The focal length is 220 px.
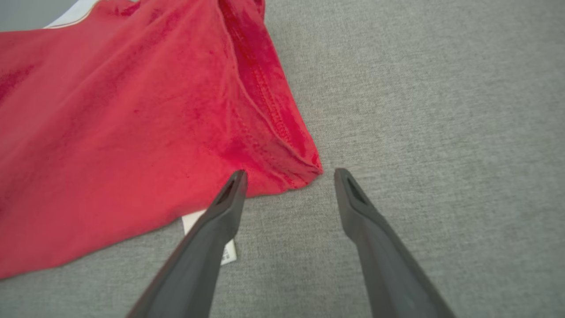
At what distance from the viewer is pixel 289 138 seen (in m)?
0.121

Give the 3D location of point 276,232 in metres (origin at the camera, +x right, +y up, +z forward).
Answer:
(-0.004, -0.038, 0.111)

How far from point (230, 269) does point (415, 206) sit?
9.6 cm

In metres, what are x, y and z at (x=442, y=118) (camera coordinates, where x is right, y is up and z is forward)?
(0.088, 0.022, 0.118)

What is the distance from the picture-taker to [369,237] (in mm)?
72

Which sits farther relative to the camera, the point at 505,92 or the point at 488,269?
the point at 505,92

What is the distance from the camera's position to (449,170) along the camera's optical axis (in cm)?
10.8

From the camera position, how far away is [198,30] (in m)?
0.121

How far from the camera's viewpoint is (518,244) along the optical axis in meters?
0.093

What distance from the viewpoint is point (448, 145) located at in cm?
11.2

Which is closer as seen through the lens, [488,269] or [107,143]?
[488,269]

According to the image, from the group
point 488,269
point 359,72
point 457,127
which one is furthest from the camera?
point 359,72

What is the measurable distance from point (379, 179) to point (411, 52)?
89 millimetres

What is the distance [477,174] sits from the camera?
0.345 feet

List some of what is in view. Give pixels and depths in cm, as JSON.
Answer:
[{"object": "garment", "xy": [110, 124], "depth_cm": 13.0}]

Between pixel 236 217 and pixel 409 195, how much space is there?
3.32 inches

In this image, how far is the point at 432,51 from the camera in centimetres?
13.6

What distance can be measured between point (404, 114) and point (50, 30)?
0.380 metres
